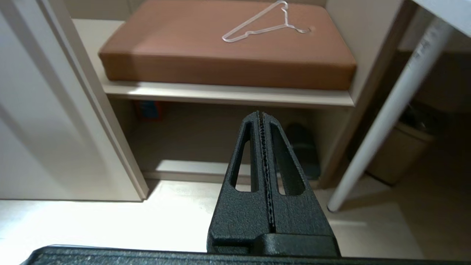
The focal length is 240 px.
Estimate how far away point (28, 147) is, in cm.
65.2
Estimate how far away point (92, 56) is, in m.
0.747
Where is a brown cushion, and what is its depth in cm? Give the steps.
Position in the image: (167, 47)
Edges: (110, 37), (348, 48)
Apparent size = √((348 - 110)² + (48 - 37)²) = 238 px
Physical size ≈ 66.0 cm
Depth = focal length × physical size / apparent size = 240 × 66.0 / 238 = 66.6 cm
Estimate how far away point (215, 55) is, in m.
0.605
